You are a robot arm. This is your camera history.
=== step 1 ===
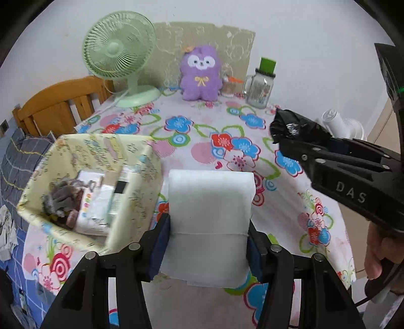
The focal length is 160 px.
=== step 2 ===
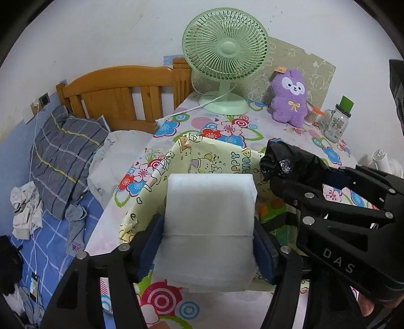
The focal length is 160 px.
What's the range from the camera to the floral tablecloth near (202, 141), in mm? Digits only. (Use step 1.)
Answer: 342
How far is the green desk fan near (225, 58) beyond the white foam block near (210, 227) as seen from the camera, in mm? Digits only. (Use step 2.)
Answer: 180
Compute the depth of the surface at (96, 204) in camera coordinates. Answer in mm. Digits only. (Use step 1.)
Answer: 189
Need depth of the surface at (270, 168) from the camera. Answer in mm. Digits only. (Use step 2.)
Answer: 125
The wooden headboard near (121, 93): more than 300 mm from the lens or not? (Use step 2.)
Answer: Yes
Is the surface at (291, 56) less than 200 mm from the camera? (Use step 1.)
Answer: No
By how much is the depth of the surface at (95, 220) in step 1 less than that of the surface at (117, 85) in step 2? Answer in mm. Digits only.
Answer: 386
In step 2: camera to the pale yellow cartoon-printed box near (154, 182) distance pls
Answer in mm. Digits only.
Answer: 157
